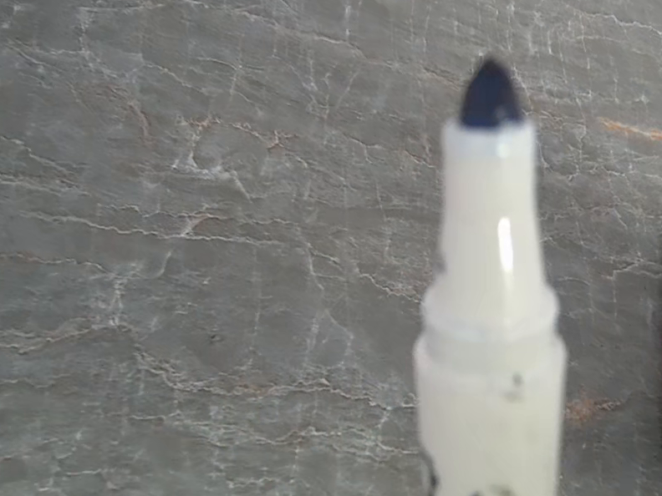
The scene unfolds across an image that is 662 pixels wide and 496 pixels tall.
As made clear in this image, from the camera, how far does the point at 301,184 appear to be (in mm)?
285

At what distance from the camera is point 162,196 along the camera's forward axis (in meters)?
0.277

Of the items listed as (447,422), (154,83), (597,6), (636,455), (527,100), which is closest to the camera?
(447,422)

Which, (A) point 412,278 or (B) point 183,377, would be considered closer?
(B) point 183,377

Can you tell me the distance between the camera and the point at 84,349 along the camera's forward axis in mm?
249

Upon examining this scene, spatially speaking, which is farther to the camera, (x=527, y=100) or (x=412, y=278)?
(x=527, y=100)

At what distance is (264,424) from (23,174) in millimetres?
140

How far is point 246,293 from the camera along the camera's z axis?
0.859 ft

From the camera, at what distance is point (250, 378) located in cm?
24.8

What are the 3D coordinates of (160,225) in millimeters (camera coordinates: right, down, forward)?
(-69, -8, 271)

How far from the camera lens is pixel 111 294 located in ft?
0.846

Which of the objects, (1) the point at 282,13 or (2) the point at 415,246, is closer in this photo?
(2) the point at 415,246

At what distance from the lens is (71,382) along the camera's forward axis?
0.800ft

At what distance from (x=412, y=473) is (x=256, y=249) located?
0.381 ft

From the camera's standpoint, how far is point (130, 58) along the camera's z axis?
30.3 centimetres

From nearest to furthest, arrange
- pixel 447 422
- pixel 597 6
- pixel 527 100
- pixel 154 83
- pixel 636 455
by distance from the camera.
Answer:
pixel 447 422 → pixel 636 455 → pixel 154 83 → pixel 527 100 → pixel 597 6

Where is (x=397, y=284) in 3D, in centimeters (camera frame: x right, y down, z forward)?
(3.3, 1.6, 26.9)

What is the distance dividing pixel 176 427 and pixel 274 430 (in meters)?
0.036

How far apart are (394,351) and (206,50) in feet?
0.556

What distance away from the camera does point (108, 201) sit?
274mm

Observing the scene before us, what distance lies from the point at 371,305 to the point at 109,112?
144mm

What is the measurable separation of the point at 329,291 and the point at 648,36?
0.915ft

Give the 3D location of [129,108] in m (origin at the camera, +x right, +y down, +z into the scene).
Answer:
(-0.086, -0.059, 0.292)
